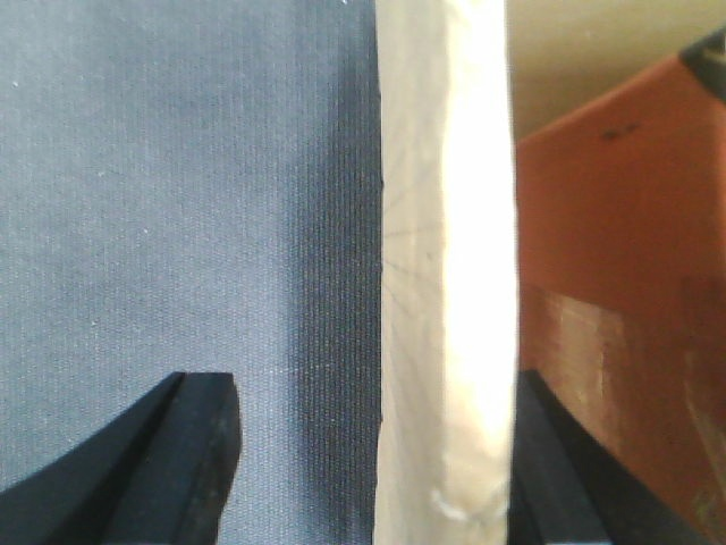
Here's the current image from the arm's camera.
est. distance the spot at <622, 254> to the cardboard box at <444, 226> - 8 cm
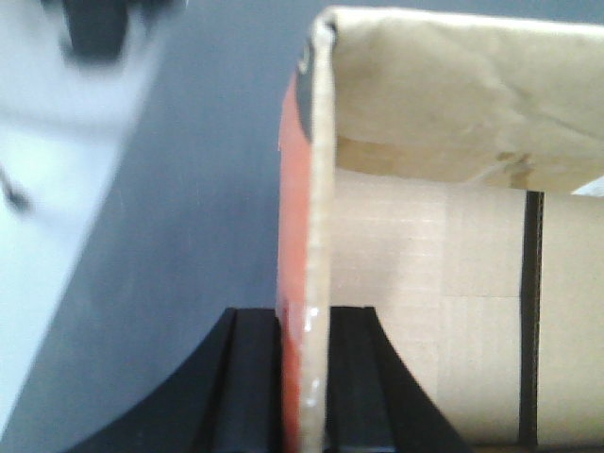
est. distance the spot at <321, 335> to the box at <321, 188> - 3 cm
